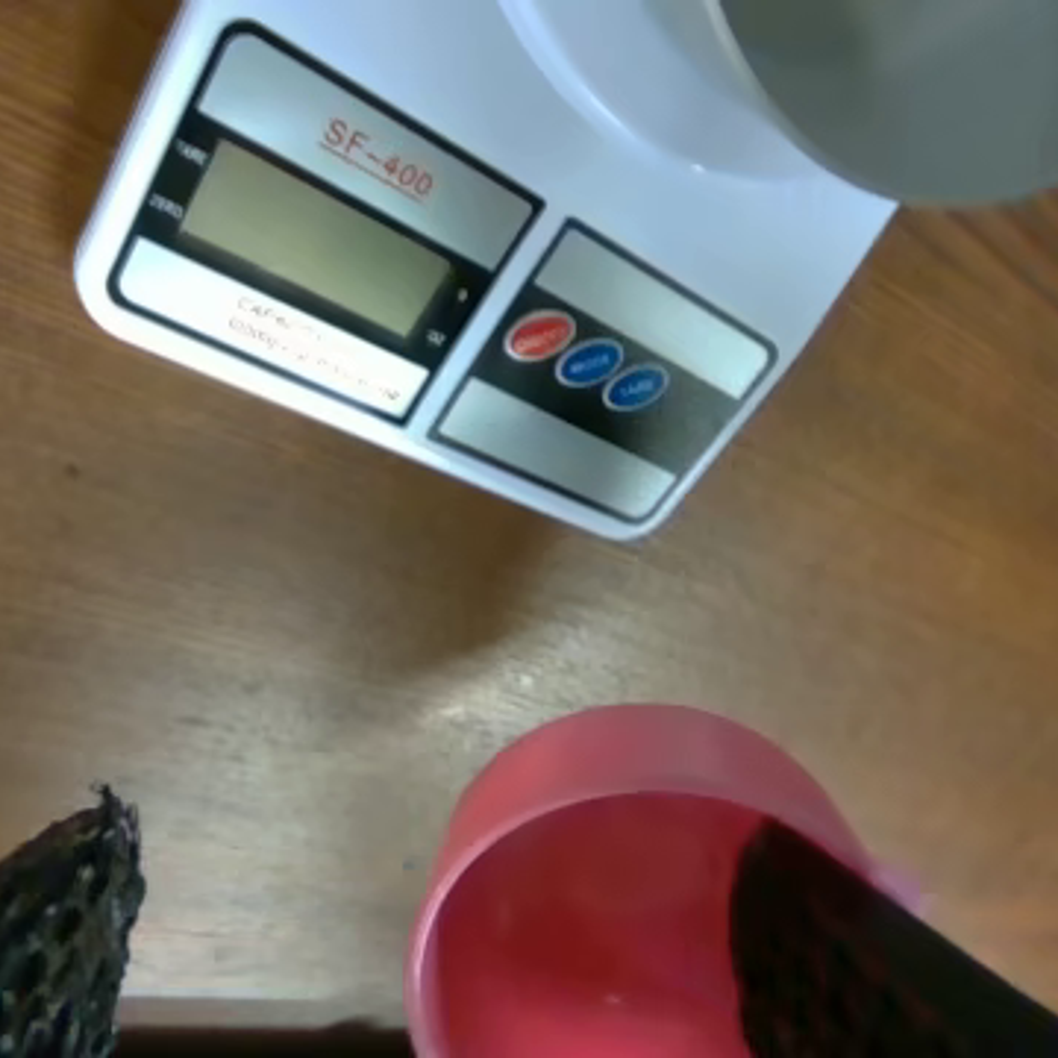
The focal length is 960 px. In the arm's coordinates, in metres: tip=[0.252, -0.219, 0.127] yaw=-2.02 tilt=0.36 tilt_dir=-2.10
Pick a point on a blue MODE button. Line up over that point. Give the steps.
Blue MODE button: at (636, 386)
Spot straight below the gripper: (224, 406)
Error right in the image ≈ 0.090 m
Error up in the image ≈ 0.001 m
Image right, in the arm's axes = (cos(yaw), sin(yaw)) = (cos(-2.02), sin(-2.02)) = (-0.434, -0.901)
Image up, in the arm's axes = (-sin(yaw), cos(yaw)) = (0.901, -0.434)
Move = error right × image right + error up × image up = 0.090 × (-0.434, -0.901) + 0.001 × (0.901, -0.434) = (-0.038, -0.082) m
Target = tip + move = (0.252, -0.219) + (-0.038, -0.082) = (0.214, -0.301) m
Length of the move = √((-0.038)² + (-0.082)²) = 0.090 m
Lined up before the move (within 0.02 m)? 0.090 ≥ 0.02, so no
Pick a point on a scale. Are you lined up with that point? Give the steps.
Scale: at (465, 221)
Spot straight below the gripper: (224, 406)
Error right in the image ≈ 0.047 m
Error up in the image ≈ 0.040 m
Image right, in the arm's axes = (cos(yaw), sin(yaw)) = (cos(-2.02), sin(-2.02)) = (-0.434, -0.901)
Image up, in the arm's axes = (-sin(yaw), cos(yaw)) = (0.901, -0.434)
Move = error right × image right + error up × image up = 0.047 × (-0.434, -0.901) + 0.040 × (0.901, -0.434) = (0.016, -0.060) m
Target = tip + move = (0.252, -0.219) + (0.016, -0.060) = (0.268, -0.279) m
Length of the move = √(0.016² + (-0.060)²) = 0.062 m
Lined up (within 0.02 m)? 0.062 ≥ 0.02, so no
